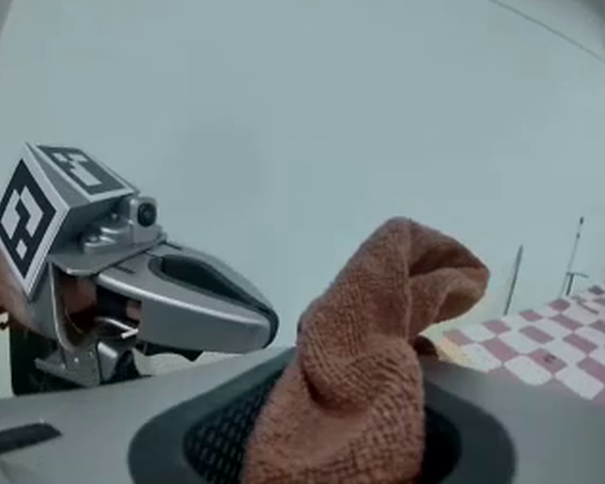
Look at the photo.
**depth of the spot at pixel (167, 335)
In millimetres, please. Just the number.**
148

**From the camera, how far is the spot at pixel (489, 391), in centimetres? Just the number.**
6.3

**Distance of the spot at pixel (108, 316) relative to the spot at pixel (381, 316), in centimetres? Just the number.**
14.3

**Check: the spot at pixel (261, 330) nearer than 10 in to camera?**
yes

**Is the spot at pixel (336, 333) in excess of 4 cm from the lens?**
yes

